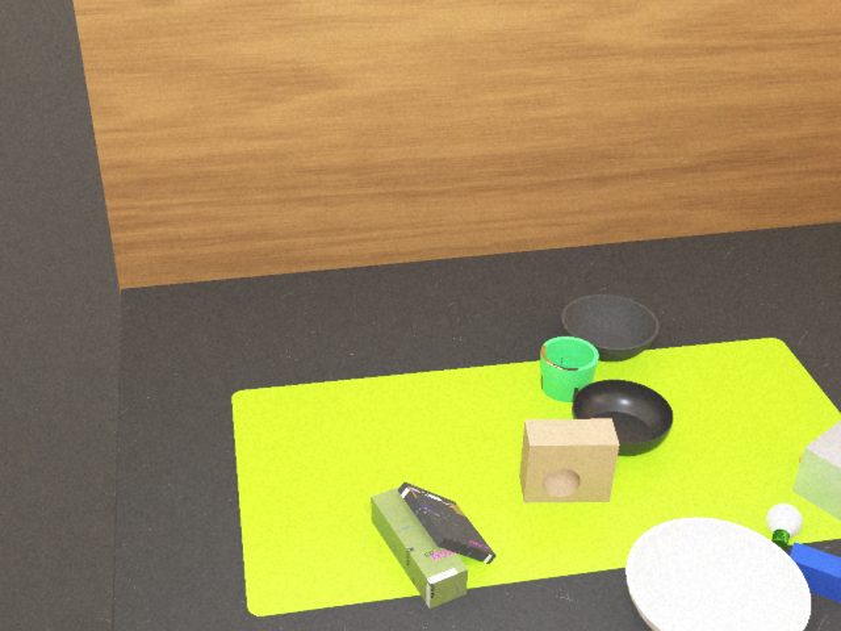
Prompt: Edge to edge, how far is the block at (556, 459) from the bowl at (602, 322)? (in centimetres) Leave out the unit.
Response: 15.4

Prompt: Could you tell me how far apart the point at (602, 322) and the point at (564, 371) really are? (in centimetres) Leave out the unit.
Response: 15.0

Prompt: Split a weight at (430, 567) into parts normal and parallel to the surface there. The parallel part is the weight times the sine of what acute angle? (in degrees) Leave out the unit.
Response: 1

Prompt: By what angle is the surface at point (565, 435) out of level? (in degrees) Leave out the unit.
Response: 0

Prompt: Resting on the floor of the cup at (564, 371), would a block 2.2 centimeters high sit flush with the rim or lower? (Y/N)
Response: Y

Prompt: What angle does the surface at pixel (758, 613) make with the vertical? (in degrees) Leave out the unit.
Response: 51

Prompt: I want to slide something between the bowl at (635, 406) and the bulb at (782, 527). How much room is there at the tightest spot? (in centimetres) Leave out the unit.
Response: 11.7

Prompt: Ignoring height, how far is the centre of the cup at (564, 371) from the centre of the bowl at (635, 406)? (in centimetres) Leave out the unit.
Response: 9.0

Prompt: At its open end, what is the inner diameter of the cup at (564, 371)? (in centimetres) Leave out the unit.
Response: 5.0

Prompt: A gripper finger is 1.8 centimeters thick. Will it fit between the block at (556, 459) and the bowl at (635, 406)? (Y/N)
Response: N

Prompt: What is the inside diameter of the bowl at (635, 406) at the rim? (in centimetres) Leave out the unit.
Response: 9.6

